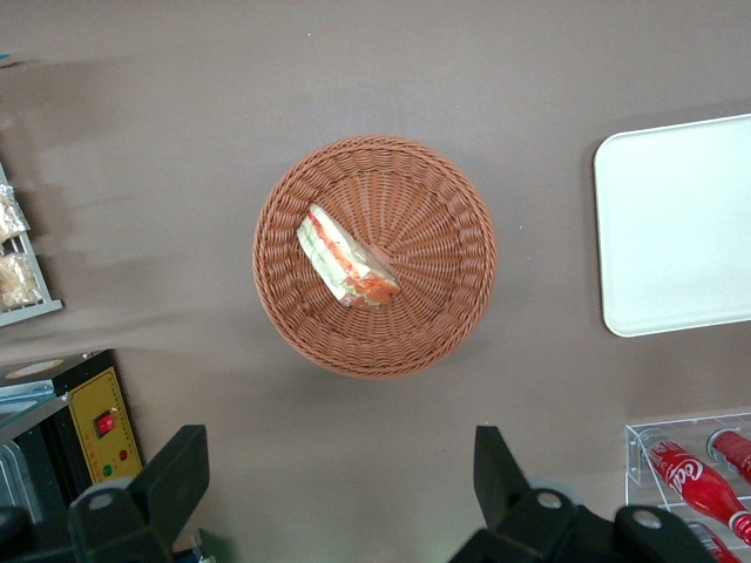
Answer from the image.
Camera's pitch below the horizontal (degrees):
81
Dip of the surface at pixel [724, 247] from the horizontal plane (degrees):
0
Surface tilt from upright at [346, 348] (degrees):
35
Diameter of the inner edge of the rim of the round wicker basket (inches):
10.8
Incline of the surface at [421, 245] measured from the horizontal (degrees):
1
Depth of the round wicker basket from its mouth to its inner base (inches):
1.7
